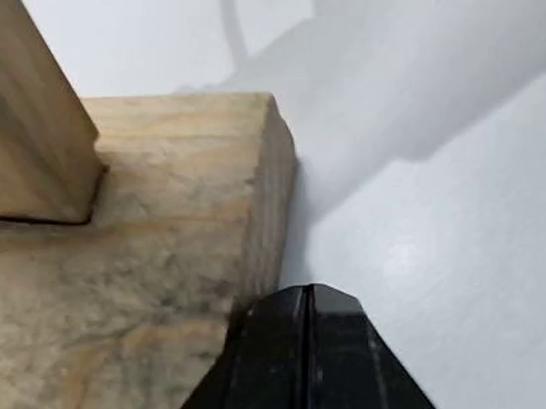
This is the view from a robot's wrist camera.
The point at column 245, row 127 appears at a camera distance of 0.108m.
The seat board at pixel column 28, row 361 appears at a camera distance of 0.085m.
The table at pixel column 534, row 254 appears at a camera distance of 0.097m.
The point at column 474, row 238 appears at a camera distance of 0.103m.
